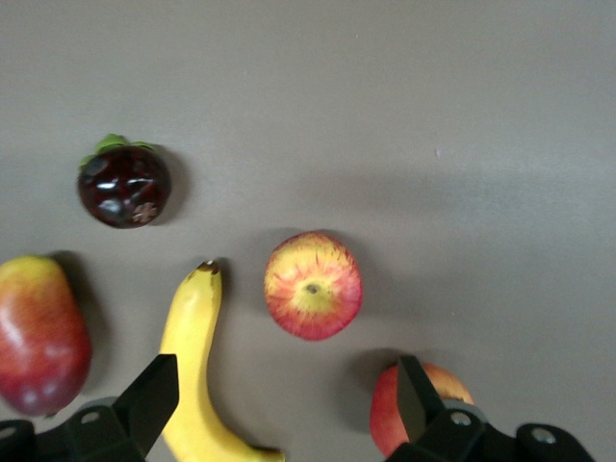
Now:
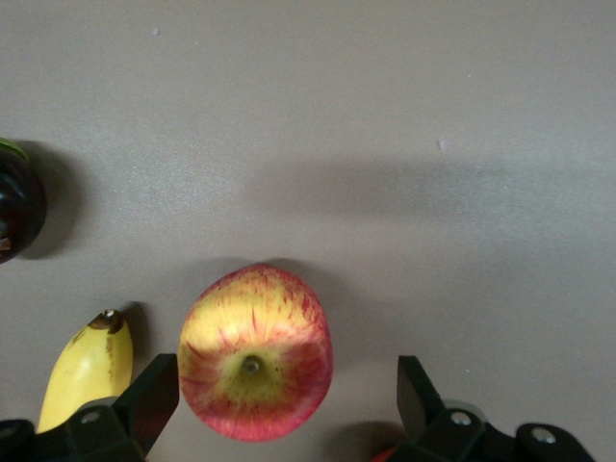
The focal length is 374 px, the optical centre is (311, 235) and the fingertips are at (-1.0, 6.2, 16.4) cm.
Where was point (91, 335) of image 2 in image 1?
[200, 275]
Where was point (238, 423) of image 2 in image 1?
[303, 325]
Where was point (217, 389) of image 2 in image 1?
[291, 303]
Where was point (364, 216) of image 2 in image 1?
[383, 202]
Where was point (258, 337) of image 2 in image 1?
[319, 270]
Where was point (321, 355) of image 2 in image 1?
[357, 284]
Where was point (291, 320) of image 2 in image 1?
[339, 261]
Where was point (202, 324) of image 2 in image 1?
[284, 262]
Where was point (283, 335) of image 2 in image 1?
[334, 270]
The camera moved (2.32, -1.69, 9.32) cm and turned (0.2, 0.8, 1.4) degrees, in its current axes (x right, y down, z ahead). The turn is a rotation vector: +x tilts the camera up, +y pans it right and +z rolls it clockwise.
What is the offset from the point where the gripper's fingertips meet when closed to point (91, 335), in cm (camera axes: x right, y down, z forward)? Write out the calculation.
Match in image 1: (200, 275)
Lens distortion: small
With the camera's turn undone = (200, 275) rotated by (-0.2, -0.8, -1.4) degrees = (195, 279)
Parallax in x = 195 - 91 = 104 px
Pixels from centre = 195 - 311 = -116 px
Depth = (focal length · move right - pixels from centre · move ahead) / parallax = (374 · 2.32 - (-116) · 9.32) / 104 = (867.68 - (-1081.12)) / 104 = 1948.8 / 104 = 18.7 cm
Right of the camera = (x - centre x) · depth / focal length = (91 - 311) · 18.7 / 374 = -11.0 cm
Down from the camera = (y - centre y) · depth / focal length = (335 - 235) · 18.7 / 374 = 5.0 cm
Offset = (right, down, depth) - fingertips = (-11.0, 5.0, 18.7) - (-1.0, 6.2, 16.4) = (-10.0, -1.2, 2.3) cm
Would closing now pinch that exact spot? no
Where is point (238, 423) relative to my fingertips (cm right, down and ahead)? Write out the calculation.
Match in image 1: (303, 325)
Lens distortion: small
With the camera's turn undone = (303, 325) rotated by (-0.2, -0.8, -1.4) degrees = (300, 327)
Parallax in y = 327 - 423 = -96 px
Pixels from centre = 327 - 235 = 92 px
Depth = (focal length · move down - pixels from centre · move ahead) / parallax = (374 · (-1.69) - 92 · 9.32) / (-96) = (-632.06 - 857.44) / (-96) = -1489.5 / (-96) = 15.5 cm
Right of the camera = (x - centre x) · depth / focal length = (238 - 311) · 15.5 / 374 = -3.0 cm
Down from the camera = (y - centre y) · depth / focal length = (423 - 235) · 15.5 / 374 = 7.8 cm
Offset = (right, down, depth) - fingertips = (-3.0, 7.8, 15.5) - (-1.0, 6.2, 16.4) = (-2.0, 1.6, -0.9) cm
Would closing now pinch that exact spot? maybe
